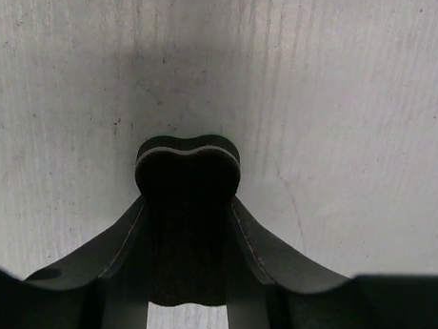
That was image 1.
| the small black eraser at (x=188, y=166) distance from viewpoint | 0.138 meters. |
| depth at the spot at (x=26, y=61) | 0.129 meters. |
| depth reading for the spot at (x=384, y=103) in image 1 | 0.145 meters. |
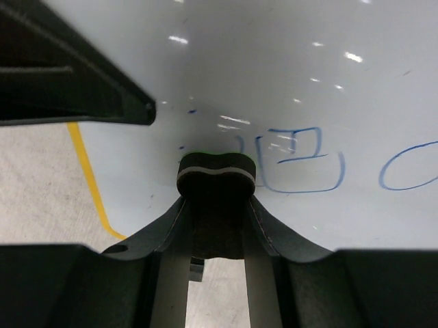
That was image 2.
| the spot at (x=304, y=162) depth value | 0.138 meters. |
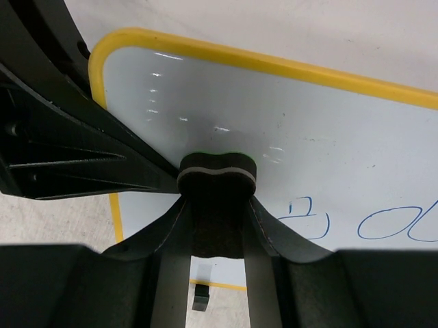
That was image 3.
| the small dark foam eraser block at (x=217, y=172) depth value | 0.132 meters. |
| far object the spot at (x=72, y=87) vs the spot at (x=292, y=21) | The spot at (x=292, y=21). |
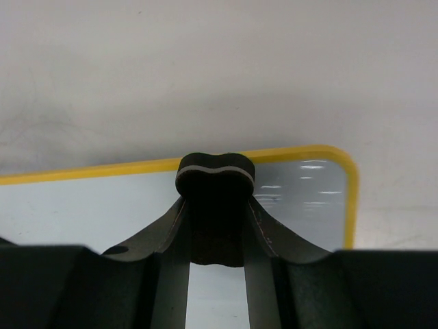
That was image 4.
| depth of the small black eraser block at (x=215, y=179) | 0.134 meters. |
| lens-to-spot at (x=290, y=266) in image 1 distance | 0.081 meters. |
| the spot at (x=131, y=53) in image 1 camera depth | 0.130 meters. |
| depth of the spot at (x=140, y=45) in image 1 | 0.129 meters. |
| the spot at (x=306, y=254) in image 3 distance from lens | 0.068 meters. |
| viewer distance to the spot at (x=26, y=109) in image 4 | 0.374 meters. |
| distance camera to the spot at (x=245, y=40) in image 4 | 0.311 meters. |
